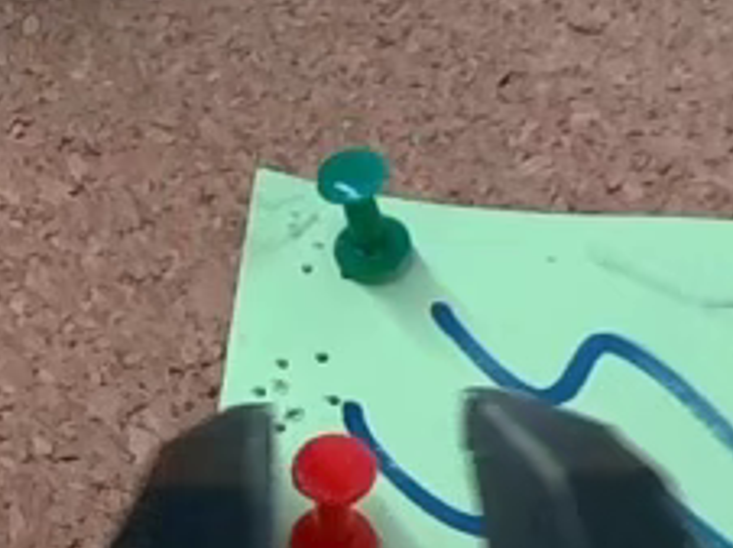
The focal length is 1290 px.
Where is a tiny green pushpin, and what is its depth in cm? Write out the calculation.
Pixel: (371, 251)
Edge pixels: (342, 154), (383, 281)
Span in pixels = √((383 − 342)² + (281 − 154)²) = 133 px
Actual span ≈ 1.4 cm
Depth = focal length × actual span ÷ span in pixels = 1290 × 1.4 ÷ 133 = 13.6 cm
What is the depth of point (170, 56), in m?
0.150
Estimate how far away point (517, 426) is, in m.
0.094
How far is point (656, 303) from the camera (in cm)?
12.6
